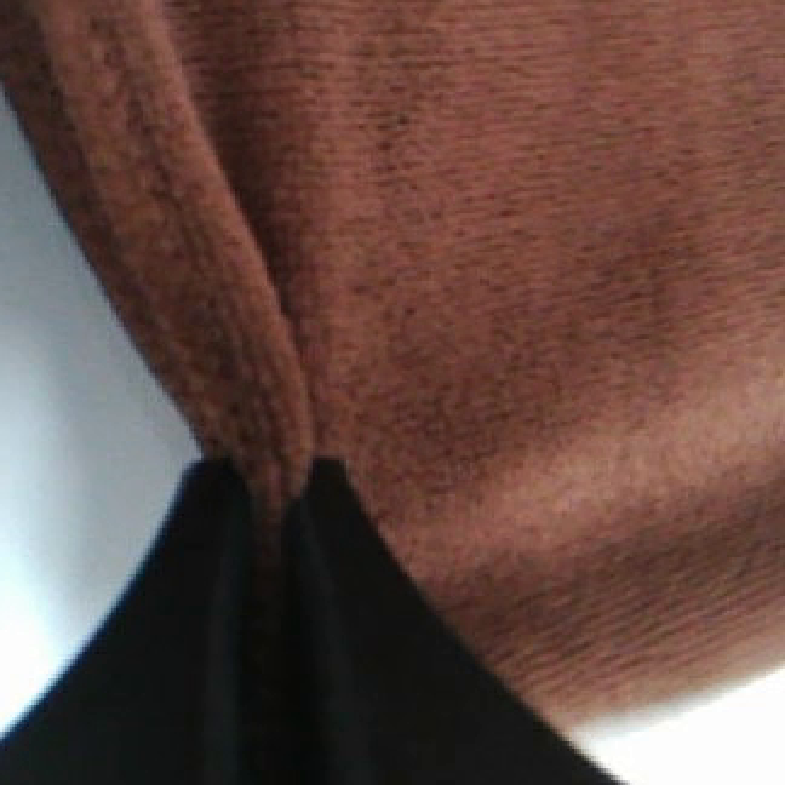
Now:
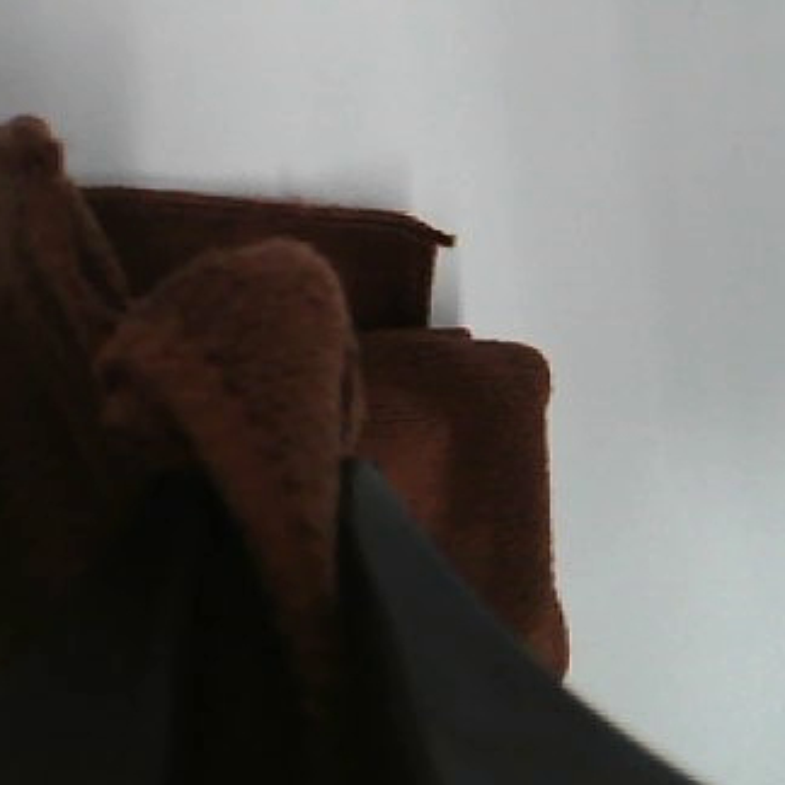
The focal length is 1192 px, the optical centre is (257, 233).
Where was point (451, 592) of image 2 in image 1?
on the gripper
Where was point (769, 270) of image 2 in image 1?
out of view
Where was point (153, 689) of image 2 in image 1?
on the gripper
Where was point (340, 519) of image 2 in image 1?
on the gripper
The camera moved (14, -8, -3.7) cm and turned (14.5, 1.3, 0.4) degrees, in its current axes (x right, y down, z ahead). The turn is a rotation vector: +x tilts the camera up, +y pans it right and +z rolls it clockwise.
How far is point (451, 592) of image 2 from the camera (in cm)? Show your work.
Same point in image 1: it moves with the camera, so can't triangulate
Estimated depth ≈ 9.2 cm
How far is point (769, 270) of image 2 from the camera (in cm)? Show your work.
Same point in image 1: out of view, so can't triangulate
Estimated depth ≈ 32.1 cm
